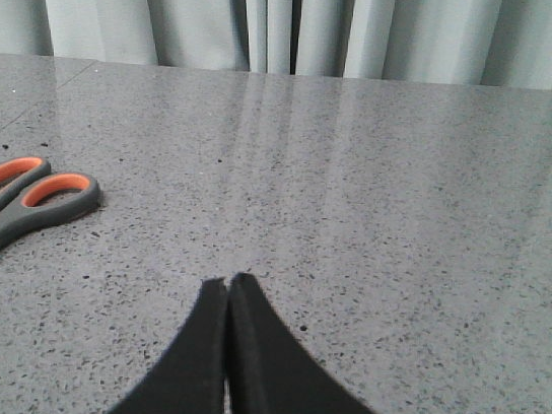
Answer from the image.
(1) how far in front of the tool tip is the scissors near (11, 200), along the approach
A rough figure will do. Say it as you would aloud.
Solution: seventeen centimetres
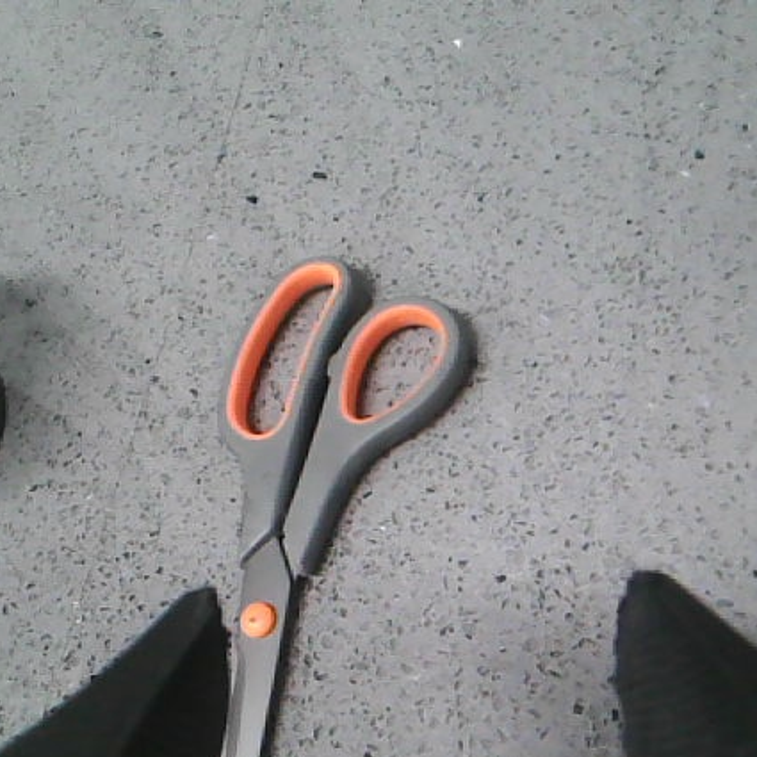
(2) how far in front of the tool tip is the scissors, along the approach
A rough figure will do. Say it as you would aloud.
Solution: fourteen centimetres
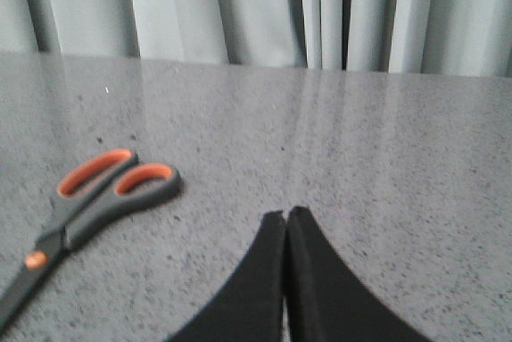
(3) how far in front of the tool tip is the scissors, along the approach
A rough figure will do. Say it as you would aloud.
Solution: sixteen centimetres
